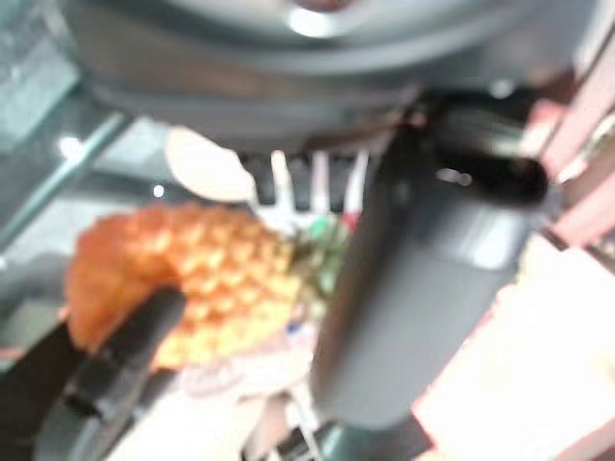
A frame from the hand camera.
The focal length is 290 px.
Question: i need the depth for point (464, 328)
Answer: about 2.4 inches

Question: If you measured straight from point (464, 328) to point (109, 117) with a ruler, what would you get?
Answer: about 13.4 inches

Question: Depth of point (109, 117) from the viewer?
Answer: about 10.8 inches

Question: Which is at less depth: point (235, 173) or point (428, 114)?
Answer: point (428, 114)

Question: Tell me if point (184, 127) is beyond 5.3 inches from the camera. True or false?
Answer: false

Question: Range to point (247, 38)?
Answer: about 1.7 inches

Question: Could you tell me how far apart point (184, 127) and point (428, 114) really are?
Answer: about 2.0 inches

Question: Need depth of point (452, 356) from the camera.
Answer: about 2.7 inches

